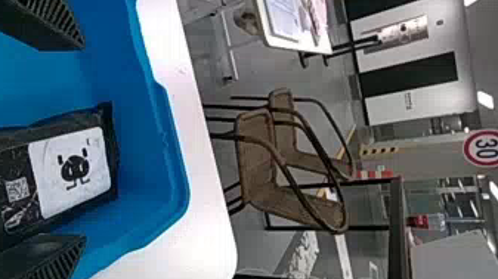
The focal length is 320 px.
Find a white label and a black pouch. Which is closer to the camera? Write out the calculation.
White label: pixel (68, 157), depth ≈ 23.9 cm
Black pouch: pixel (24, 176), depth ≈ 20.9 cm
Compare the depths: 20.9 < 23.9
Closer to the camera: black pouch
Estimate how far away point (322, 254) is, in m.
3.523
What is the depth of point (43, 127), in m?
0.226
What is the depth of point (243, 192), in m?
1.322
